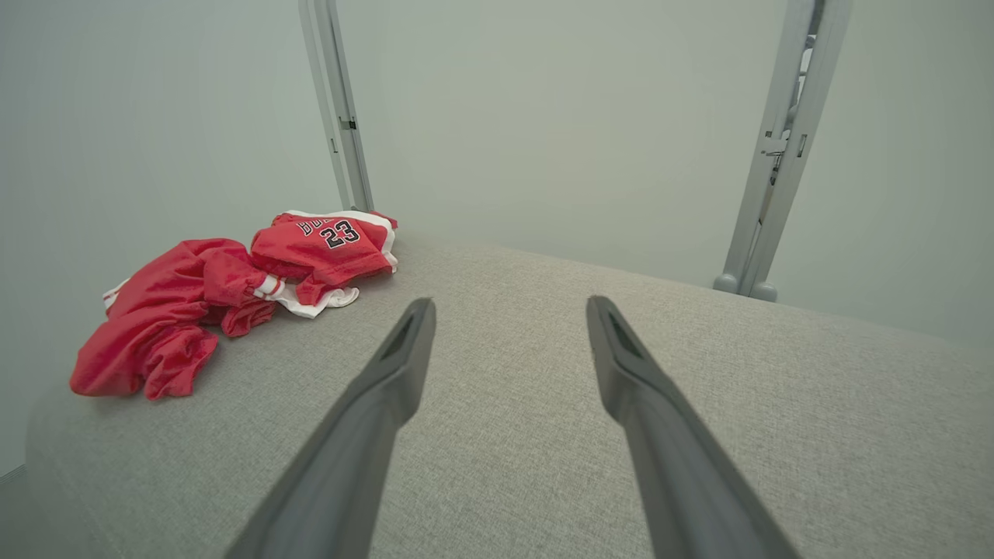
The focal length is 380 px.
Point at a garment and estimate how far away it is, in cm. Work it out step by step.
Location: (319, 249)
Edge pixels: (324, 214), (324, 296)
Apparent span = 296 - 214 = 82 px
Actual span ≈ 9.5 cm
Distance = focal length · actual span / apparent span = 380 · 9.5 / 82 = 44.0 cm
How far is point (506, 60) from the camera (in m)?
0.78
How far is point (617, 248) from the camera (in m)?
0.82
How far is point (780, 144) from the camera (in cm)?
60.4
